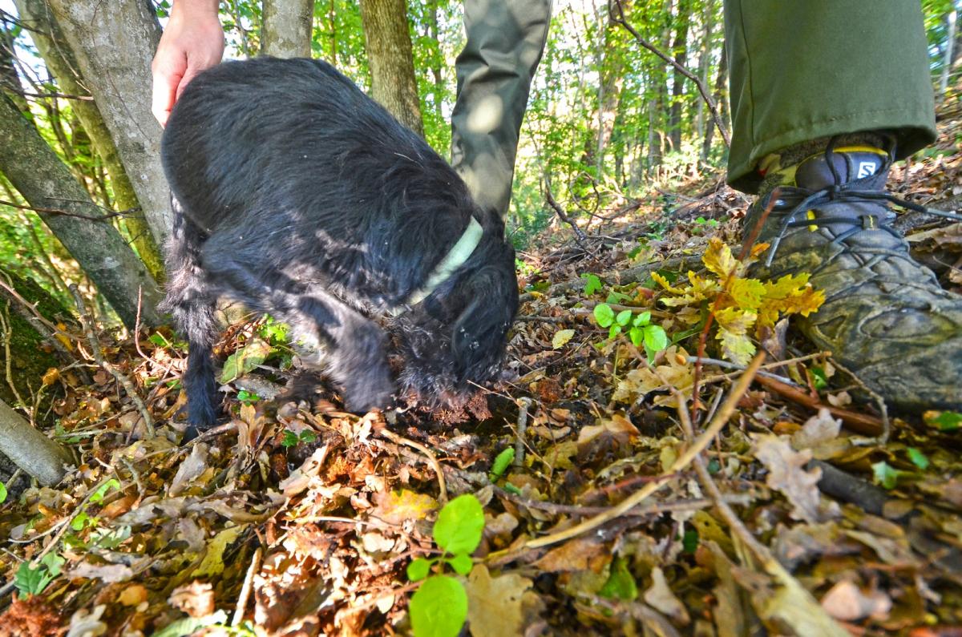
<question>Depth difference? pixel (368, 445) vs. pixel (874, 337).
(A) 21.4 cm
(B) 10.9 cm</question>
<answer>B</answer>
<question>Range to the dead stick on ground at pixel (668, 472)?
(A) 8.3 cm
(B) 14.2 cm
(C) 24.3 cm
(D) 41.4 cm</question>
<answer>D</answer>
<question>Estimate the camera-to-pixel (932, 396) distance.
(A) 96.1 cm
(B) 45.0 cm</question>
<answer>B</answer>
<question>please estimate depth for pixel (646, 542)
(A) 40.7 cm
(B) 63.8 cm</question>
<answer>A</answer>
